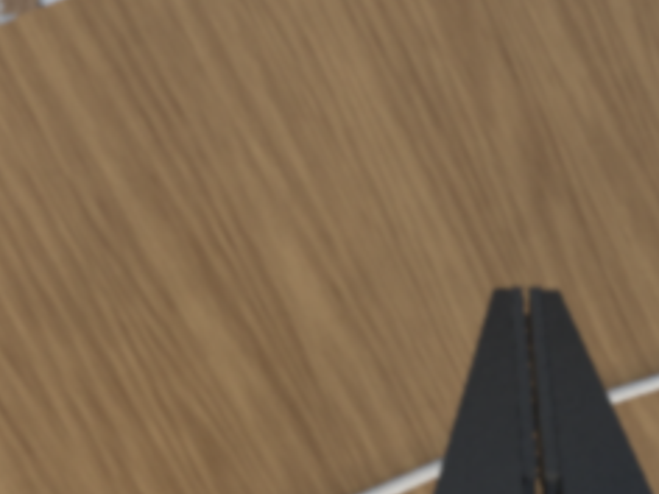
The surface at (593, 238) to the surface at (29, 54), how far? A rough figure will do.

14 cm

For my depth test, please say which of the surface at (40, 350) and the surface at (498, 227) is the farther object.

The surface at (498, 227)

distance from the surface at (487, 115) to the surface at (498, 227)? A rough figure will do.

3 cm

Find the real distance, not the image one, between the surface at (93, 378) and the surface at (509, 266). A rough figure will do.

10 cm

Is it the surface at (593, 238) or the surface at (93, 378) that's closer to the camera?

The surface at (93, 378)

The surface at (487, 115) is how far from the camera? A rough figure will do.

23 cm

